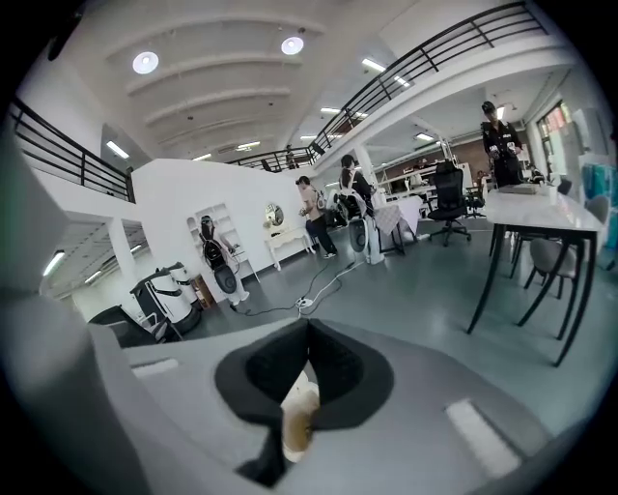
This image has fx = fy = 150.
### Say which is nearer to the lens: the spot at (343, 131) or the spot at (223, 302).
the spot at (223, 302)

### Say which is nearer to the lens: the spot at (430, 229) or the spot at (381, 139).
the spot at (430, 229)

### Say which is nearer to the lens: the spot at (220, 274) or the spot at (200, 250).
the spot at (220, 274)

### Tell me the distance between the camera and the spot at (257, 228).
approximately 3.3 m

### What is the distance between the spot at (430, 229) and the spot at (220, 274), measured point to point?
approximately 3.7 m

